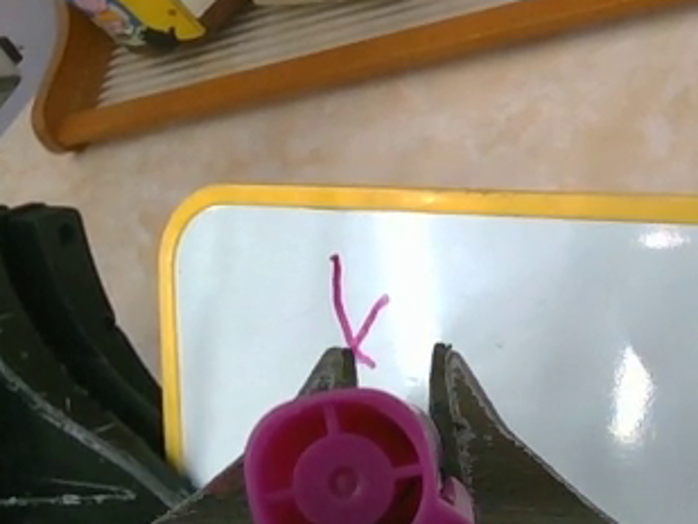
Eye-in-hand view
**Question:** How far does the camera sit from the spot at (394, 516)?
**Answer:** ~2.9 in

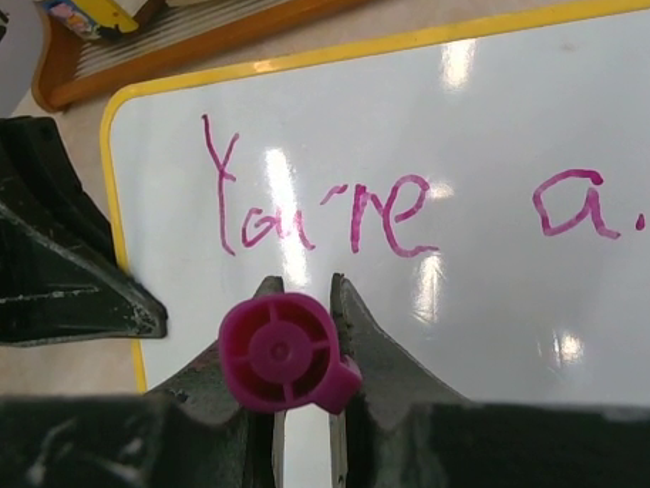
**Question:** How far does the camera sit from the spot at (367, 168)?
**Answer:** ~7.8 in

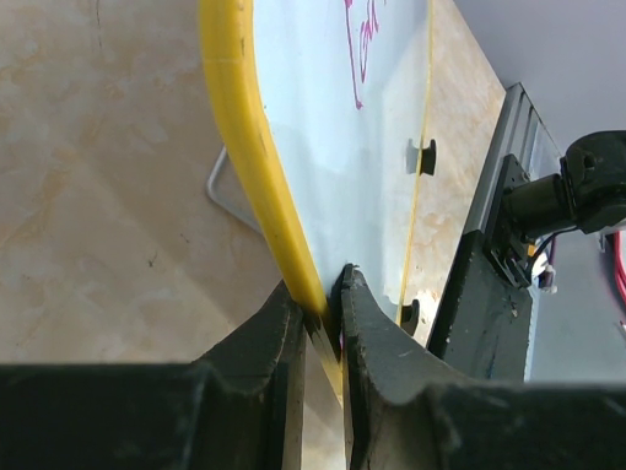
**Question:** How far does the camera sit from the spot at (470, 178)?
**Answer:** ~20.8 in

